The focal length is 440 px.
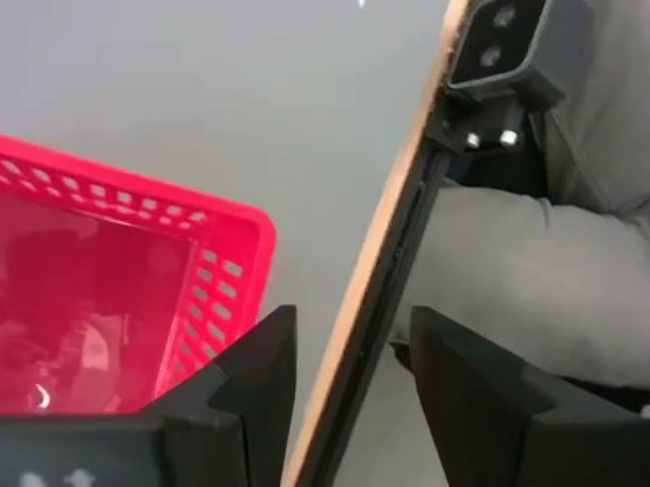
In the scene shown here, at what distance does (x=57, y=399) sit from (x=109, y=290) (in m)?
0.046

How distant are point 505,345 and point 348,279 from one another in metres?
0.369

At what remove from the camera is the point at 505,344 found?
0.502 m

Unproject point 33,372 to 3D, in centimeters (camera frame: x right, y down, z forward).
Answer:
(-10.8, 4.8, 15.7)

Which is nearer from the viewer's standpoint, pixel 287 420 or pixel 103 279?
pixel 287 420

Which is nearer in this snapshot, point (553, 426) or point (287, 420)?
point (553, 426)

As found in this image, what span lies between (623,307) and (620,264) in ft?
0.164

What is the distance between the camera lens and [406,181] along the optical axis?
213mm

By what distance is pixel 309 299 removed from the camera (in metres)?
0.199

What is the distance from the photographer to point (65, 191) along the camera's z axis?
0.132 meters

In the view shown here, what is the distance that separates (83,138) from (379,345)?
15.7 cm

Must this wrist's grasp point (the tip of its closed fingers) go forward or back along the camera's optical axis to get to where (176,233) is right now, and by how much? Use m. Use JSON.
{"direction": "forward", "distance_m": 0.058}

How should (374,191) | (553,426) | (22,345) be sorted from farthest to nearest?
(374,191) → (22,345) → (553,426)

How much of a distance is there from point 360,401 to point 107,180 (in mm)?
161

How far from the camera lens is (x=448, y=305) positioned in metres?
0.473

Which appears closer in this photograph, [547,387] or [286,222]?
[547,387]

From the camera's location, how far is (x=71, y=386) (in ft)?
0.534

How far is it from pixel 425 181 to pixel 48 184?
6.29 inches

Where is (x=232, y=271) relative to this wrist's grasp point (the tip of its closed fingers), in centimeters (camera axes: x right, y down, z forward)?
(-3.8, -1.1, 3.2)

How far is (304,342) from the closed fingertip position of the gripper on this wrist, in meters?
0.096

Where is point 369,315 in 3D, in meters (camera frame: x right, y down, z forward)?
(0.021, 0.035, 0.213)

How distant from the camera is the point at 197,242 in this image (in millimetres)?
173

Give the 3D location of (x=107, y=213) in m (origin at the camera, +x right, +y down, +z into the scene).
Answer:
(-0.077, -0.011, 0.153)

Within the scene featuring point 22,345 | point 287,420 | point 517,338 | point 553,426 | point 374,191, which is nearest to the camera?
point 553,426

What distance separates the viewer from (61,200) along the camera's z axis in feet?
0.481

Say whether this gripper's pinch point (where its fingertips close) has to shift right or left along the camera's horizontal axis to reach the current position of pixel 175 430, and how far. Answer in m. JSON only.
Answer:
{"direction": "left", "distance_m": 0.020}

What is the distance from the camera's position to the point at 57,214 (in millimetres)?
155
